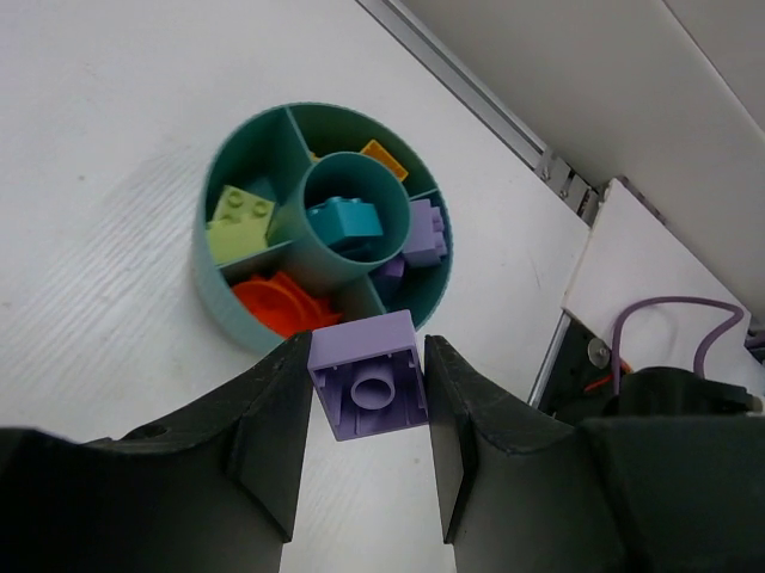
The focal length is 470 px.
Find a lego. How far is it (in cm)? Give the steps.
Location: (365, 373)
Edges: (355, 322), (379, 432)
Size in the image = sqrt((379 - 355)^2 + (432 - 322)^2) = 113 px
Real size: about 3.6 cm
Depth = focal length * real size / size in the image = 470 * 3.6 / 113 = 15.0 cm
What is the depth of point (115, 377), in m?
0.277
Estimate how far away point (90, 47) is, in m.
0.312
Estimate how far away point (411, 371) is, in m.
0.145
